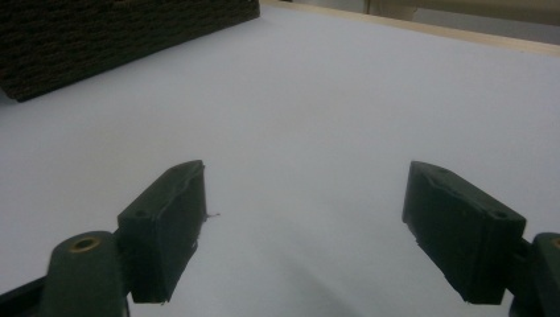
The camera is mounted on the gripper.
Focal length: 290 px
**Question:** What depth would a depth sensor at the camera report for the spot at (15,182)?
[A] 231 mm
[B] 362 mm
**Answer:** [A]

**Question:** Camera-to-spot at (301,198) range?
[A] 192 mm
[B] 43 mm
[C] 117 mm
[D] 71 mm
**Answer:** [A]

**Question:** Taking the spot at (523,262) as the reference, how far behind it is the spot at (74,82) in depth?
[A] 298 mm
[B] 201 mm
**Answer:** [A]

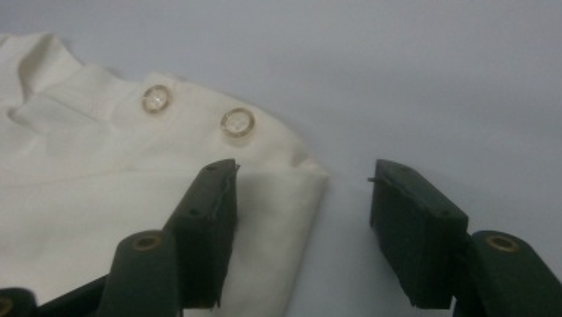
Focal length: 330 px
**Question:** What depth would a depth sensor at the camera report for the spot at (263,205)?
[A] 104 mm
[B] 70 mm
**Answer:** [A]

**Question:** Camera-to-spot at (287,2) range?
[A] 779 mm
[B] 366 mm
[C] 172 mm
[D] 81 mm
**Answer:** [C]

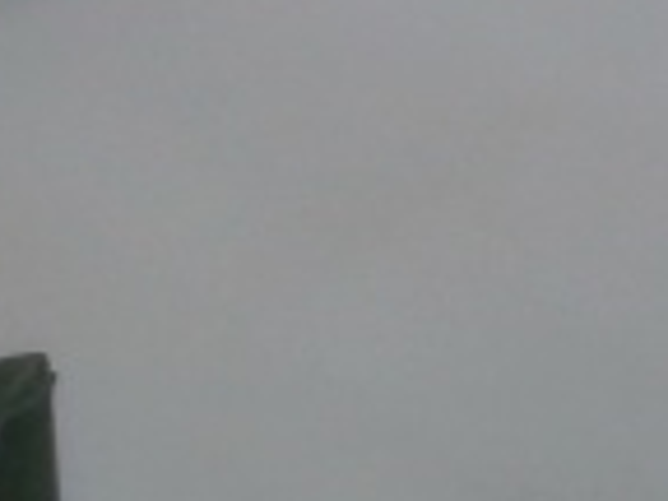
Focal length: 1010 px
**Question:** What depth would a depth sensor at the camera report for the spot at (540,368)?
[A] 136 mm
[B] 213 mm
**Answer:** [B]

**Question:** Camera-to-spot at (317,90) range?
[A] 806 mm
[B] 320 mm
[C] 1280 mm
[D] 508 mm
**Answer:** [B]

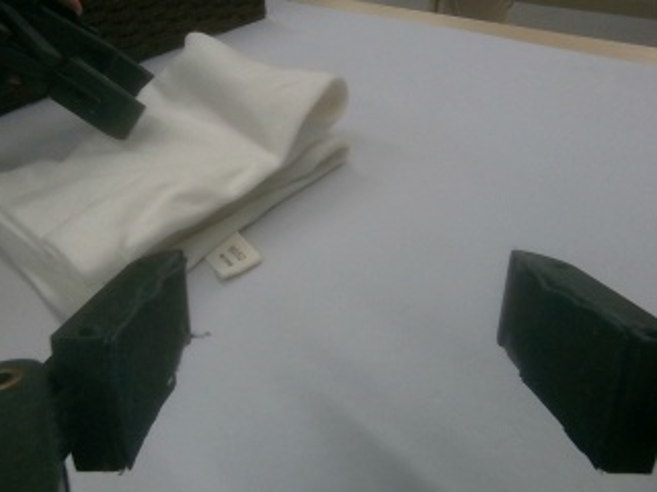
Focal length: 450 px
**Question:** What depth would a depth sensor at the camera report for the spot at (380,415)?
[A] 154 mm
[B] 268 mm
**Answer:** [A]

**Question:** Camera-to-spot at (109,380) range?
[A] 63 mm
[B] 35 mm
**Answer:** [A]

